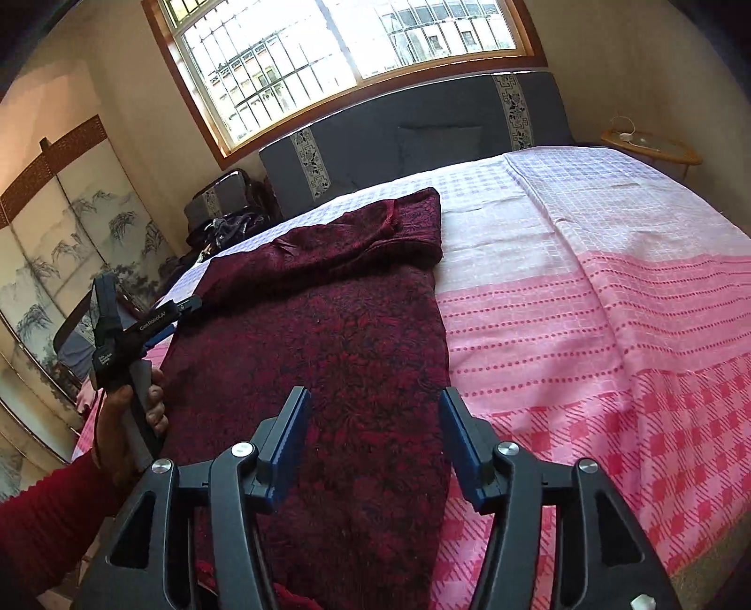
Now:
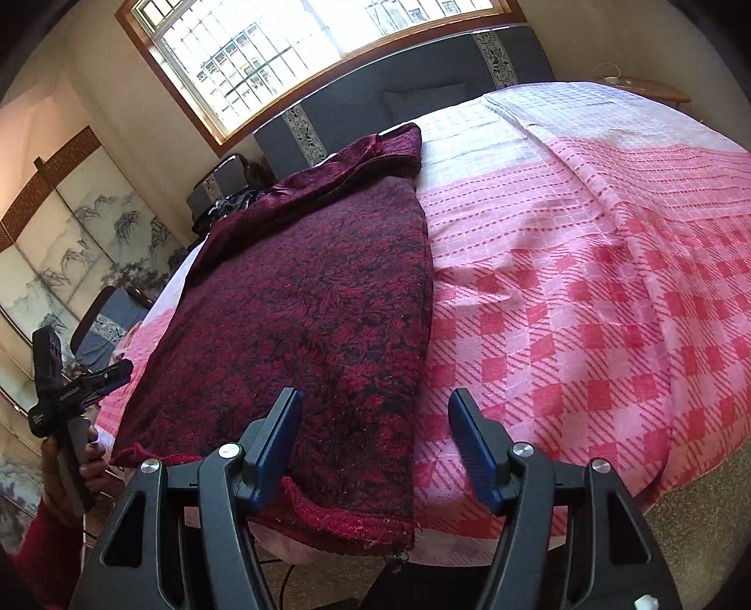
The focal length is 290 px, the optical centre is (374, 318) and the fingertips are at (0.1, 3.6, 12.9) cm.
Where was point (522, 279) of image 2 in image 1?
[536, 442]
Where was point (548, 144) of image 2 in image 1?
[580, 259]
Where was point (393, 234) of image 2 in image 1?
[415, 367]
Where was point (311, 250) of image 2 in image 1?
[321, 350]
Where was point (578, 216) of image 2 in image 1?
[598, 363]
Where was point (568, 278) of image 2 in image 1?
[577, 451]
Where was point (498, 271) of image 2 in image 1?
[515, 433]
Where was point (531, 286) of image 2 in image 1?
[542, 453]
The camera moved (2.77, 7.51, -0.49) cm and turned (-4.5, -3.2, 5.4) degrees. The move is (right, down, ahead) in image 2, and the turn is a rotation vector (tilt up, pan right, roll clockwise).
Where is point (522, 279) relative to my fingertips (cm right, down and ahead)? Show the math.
Match in image 1: (536, 442)
Lens distortion: too large to triangulate
Estimated depth ≈ 14.6 cm
Right of the camera ≈ 8.3 cm
Down from the camera ≈ -2.2 cm
Offset = (right, down, depth) - fingertips = (8.3, -2.2, 14.6) - (0.1, 3.6, 12.9) = (8.2, -5.8, 1.7) cm
Would the fingertips close on that exact spot? no
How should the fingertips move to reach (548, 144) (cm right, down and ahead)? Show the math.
Match in image 1: (580, 259)
Lens distortion: too large to triangulate
Estimated depth ≈ 19.7 cm
Right of the camera ≈ 16.2 cm
Down from the camera ≈ -16.2 cm
Offset = (right, down, depth) - fingertips = (16.2, -16.2, 19.7) - (0.1, 3.6, 12.9) = (16.1, -19.8, 6.8) cm
Would the fingertips close on that exact spot? no
